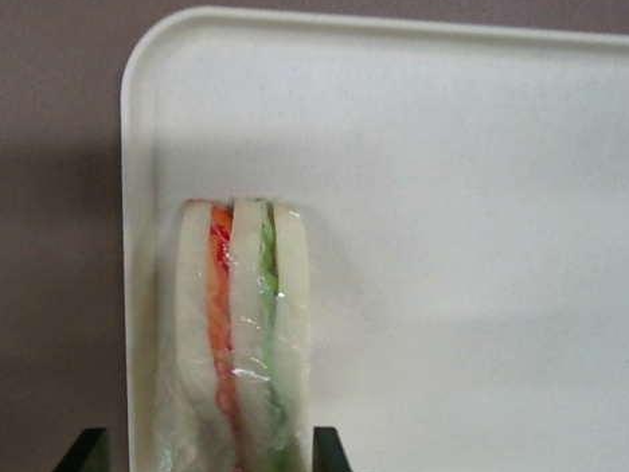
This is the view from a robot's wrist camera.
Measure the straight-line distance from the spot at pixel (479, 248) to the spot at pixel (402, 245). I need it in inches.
around 1.4in
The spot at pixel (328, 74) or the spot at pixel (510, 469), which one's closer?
the spot at pixel (328, 74)
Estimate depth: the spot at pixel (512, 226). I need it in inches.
around 9.2in
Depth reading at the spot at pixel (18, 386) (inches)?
around 9.1in
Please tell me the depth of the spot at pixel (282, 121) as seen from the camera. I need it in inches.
around 8.5in
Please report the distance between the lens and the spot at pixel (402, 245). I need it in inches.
around 9.1in
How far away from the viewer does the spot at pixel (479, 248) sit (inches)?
around 9.2in
